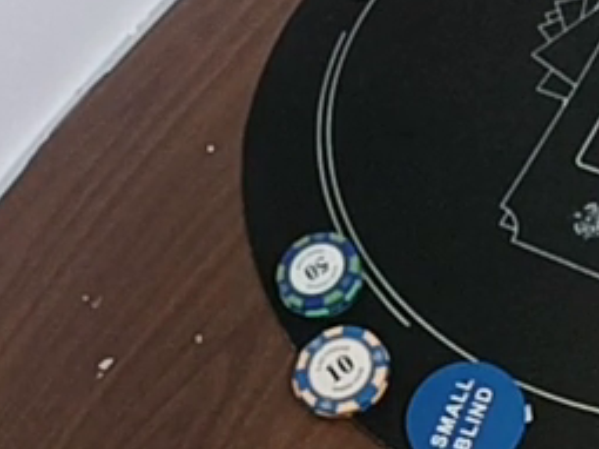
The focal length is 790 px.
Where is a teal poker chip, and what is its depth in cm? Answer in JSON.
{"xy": [318, 276], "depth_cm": 36.1}
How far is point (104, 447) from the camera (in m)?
0.368
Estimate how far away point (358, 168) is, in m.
0.401
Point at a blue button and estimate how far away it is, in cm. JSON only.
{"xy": [463, 421], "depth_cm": 30.7}
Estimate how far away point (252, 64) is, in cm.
47.9
